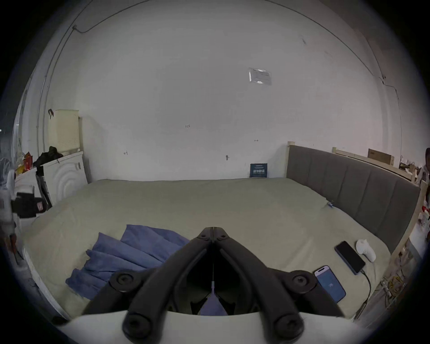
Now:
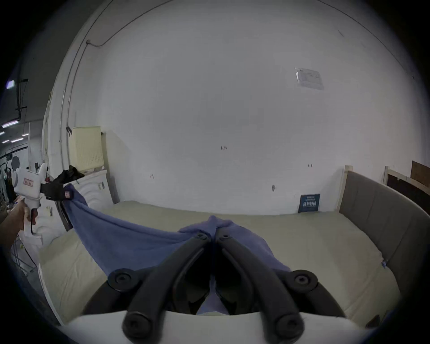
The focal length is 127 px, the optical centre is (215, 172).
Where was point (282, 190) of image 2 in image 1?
[234, 159]
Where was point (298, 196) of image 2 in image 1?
[248, 164]
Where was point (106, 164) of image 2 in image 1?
[81, 147]
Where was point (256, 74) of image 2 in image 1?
[217, 71]
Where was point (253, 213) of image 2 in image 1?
[212, 179]
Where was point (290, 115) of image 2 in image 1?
[240, 102]
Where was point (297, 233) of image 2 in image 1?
[247, 187]
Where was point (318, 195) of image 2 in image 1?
[265, 164]
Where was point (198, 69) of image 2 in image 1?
[172, 64]
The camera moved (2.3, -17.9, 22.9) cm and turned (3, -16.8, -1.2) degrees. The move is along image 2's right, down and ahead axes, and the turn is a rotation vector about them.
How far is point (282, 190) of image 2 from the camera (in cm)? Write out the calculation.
Same point in image 1: (234, 159)
Lens distortion: too large to triangulate
Depth ≈ 81.1 cm
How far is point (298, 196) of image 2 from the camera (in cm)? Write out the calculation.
Same point in image 1: (248, 164)
Lens distortion: too large to triangulate
Depth ≈ 79.1 cm
